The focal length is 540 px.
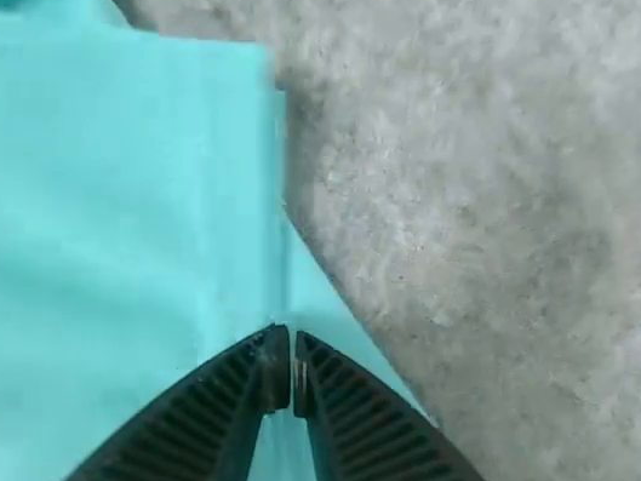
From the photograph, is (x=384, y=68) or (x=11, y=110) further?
(x=384, y=68)

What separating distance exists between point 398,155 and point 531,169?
0.039m

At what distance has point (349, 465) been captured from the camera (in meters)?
0.087

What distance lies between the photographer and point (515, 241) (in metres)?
0.153

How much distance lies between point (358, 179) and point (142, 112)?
0.180 ft

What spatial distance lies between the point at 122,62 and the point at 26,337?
67 millimetres

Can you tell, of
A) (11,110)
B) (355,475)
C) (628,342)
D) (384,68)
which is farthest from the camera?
(628,342)

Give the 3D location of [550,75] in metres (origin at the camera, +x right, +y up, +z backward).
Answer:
(0.063, 0.045, -0.151)

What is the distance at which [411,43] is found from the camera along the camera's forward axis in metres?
0.143

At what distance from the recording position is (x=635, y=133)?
0.158 m

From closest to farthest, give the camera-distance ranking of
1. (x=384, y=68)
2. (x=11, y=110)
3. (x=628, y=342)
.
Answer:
(x=11, y=110) → (x=384, y=68) → (x=628, y=342)

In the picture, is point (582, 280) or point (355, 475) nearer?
point (355, 475)

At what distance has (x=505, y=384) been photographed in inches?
6.15

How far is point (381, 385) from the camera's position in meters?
0.107

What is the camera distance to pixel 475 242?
5.94 inches

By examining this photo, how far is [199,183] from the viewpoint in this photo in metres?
0.129

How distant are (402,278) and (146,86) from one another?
0.080 meters

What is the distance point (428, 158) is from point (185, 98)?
0.209 ft

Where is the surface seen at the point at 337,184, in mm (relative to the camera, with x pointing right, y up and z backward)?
(4, 15, -142)

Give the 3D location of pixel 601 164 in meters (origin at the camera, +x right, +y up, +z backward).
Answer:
(0.080, 0.022, -0.156)

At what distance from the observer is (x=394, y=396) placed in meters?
0.104

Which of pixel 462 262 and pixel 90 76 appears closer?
pixel 90 76

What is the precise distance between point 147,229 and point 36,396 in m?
0.048
